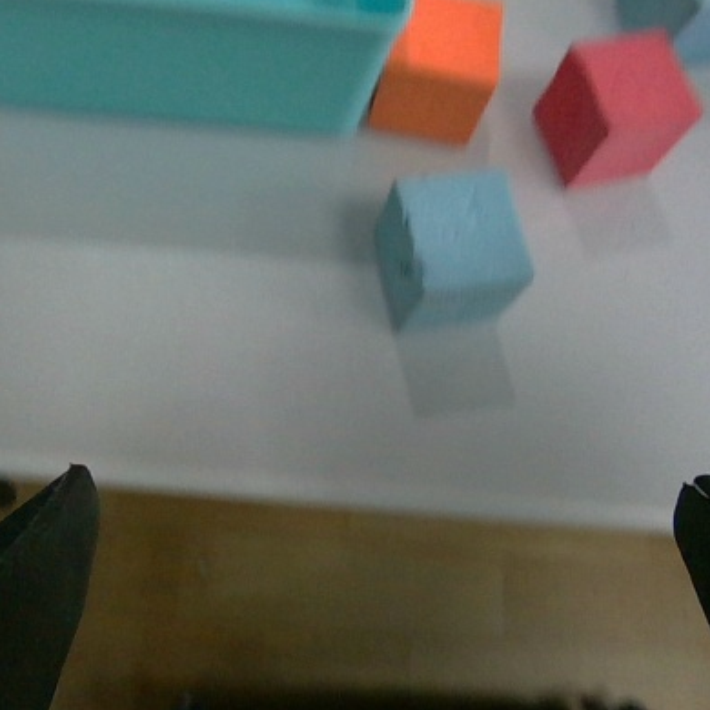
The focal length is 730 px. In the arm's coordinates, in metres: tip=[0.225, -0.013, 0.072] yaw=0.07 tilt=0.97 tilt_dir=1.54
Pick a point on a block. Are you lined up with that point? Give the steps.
Block: pixel (448, 233)
Spot straight below the gripper: (199, 659)
Gap right in the picture ≈ 0.081 m
Gap up in the picture ≈ 0.167 m
Picture right, in the arm's axes = (cos(yaw), sin(yaw)) = (cos(0.07), sin(0.07)) = (0.998, 0.070)
Picture up, in the arm's axes = (-sin(yaw), cos(yaw)) = (-0.070, 0.998)
Move = gap right · picture right + gap up · picture up = 0.081 · (0.998, 0.070) + 0.167 · (-0.070, 0.998) = (0.069, 0.172) m
New position = tip + move = (0.225, -0.013) + (0.069, 0.172) = (0.294, 0.159) m
Distance to move = √(0.069² + 0.172²) = 0.185 m
Lined up (within 0.02 m)? 0.185 ≥ 0.02, so no
